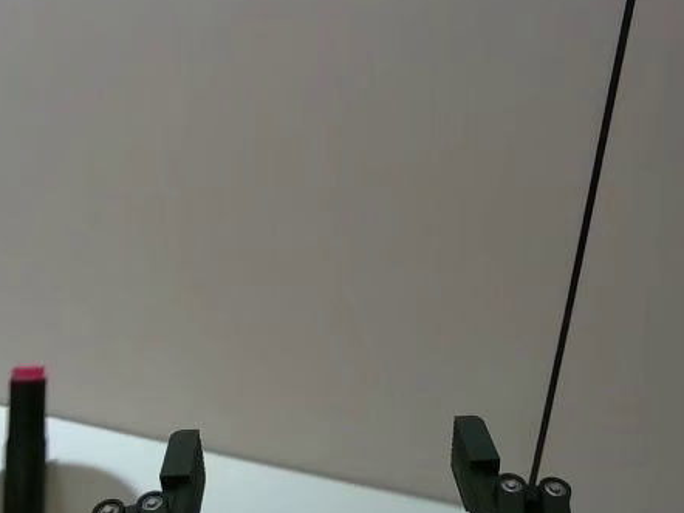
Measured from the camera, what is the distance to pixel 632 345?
13.80 inches

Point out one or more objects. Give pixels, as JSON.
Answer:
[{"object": "red cap", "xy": [28, 374]}]

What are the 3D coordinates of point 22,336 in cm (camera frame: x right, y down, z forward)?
(-24.6, 6.1, 45.5)

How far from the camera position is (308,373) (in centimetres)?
40.7

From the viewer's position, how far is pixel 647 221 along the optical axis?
1.079 ft

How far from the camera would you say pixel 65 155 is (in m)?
0.401

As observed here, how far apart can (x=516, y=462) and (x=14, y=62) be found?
41.6 cm

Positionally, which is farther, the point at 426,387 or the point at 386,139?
the point at 426,387

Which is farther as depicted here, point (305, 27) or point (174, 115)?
point (174, 115)

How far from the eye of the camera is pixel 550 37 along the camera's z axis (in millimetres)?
314

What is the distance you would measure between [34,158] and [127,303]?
0.118 meters

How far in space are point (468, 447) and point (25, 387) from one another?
0.564 feet

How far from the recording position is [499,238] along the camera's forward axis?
351mm

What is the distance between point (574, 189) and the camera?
0.333 m

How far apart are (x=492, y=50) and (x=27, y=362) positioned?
15.75 inches

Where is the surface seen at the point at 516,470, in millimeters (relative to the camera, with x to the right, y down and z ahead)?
(111, 137, 393)

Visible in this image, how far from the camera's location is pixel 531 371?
1.215 feet

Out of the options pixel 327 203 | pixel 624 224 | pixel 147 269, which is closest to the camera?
pixel 624 224
